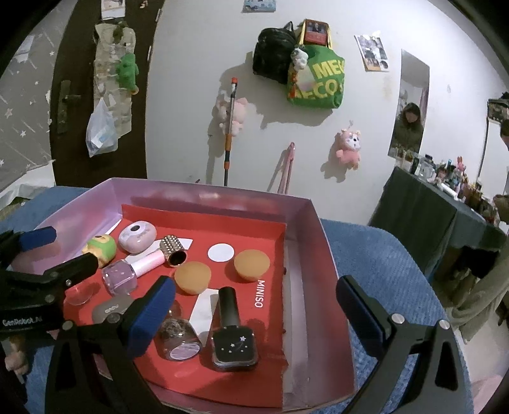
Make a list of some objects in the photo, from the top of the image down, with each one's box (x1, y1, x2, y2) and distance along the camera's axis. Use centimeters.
1. green tote bag: [287, 45, 345, 109], 74.6 cm
2. pink plush toy: [216, 96, 248, 137], 101.9 cm
3. pink plush toy: [336, 129, 361, 170], 104.3 cm
4. tan round sponge: [234, 249, 270, 282], 20.0 cm
5. pink nail polish bottle: [101, 250, 165, 295], 15.7 cm
6. tan round sponge: [174, 261, 211, 295], 18.0 cm
7. black nail polish bottle: [212, 287, 258, 371], 11.9 cm
8. small glass jar: [158, 314, 202, 361], 11.2 cm

